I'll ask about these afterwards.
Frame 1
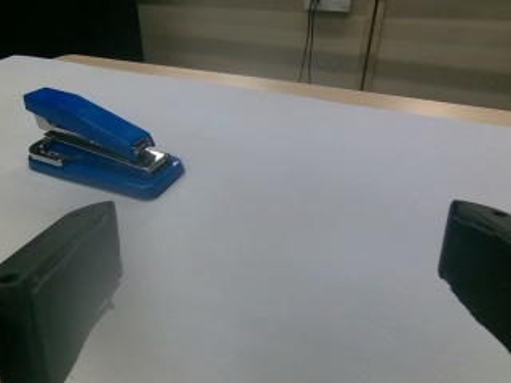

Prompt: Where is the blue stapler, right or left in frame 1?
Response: left

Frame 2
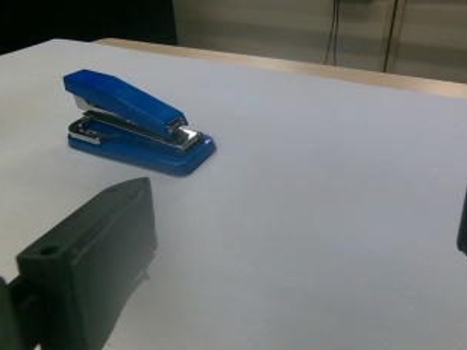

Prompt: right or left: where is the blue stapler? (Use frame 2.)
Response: left

